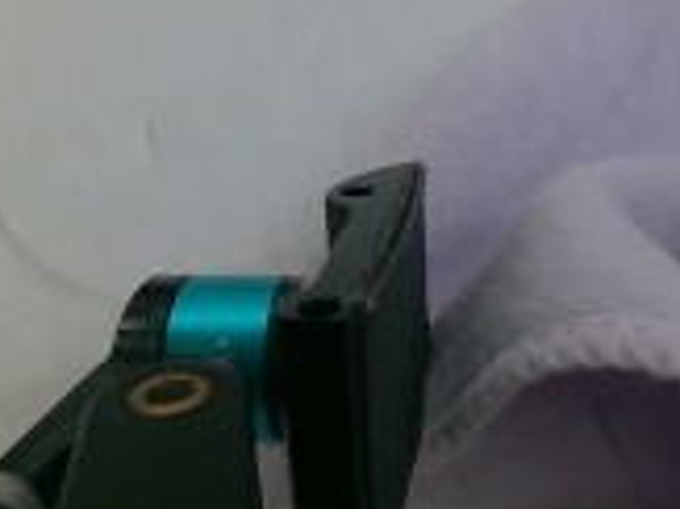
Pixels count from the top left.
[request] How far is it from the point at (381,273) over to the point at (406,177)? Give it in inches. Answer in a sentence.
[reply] That's roughly 0.8 inches.
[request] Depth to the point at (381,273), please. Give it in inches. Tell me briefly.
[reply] Depth: 3.1 inches.
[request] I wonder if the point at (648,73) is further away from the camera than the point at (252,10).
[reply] nope
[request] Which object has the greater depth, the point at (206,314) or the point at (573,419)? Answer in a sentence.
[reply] The point at (573,419) is the farther one.
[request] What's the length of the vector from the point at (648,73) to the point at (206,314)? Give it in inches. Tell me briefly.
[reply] Roughly 2.9 inches.
